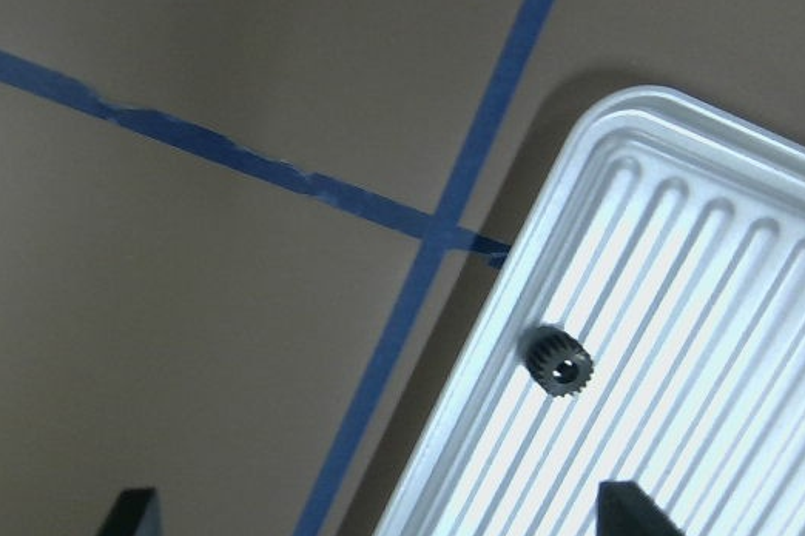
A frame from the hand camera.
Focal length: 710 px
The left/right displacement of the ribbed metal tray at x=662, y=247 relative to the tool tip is 11cm right.
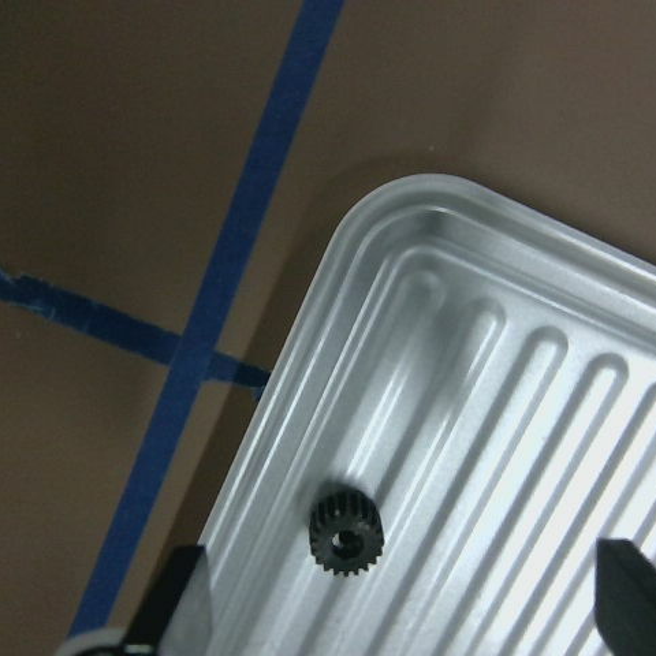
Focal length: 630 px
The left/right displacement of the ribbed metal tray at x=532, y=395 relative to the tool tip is 4cm right.
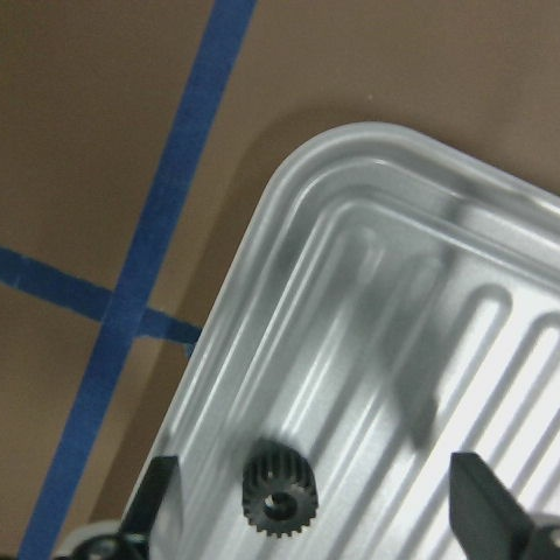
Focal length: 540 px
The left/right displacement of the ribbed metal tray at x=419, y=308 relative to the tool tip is 3cm right.
